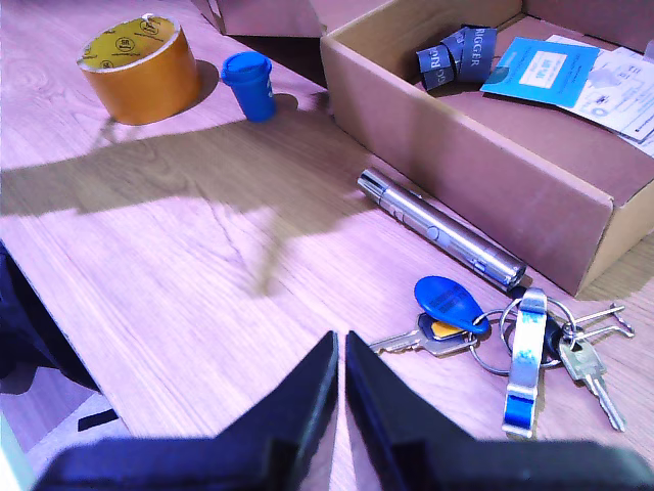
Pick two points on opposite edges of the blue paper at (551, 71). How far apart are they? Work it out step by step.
Actual size: about 6.1 cm
Opposite edges: (500, 62), (586, 78)
Size in the image = sqrt((586 - 500)^2 + (78 - 62)^2) = 87 px
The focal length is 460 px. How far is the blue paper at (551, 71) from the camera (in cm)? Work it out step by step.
Depth = focal length * actual size / size in the image = 460 * 6.1 / 87 = 32.3 cm
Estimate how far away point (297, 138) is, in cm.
34.7
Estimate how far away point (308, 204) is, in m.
0.30
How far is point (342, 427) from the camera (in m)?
0.21
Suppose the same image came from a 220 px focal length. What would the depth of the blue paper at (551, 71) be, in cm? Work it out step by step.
Depth = focal length * actual size / size in the image = 220 * 6.1 / 87 = 15.4 cm
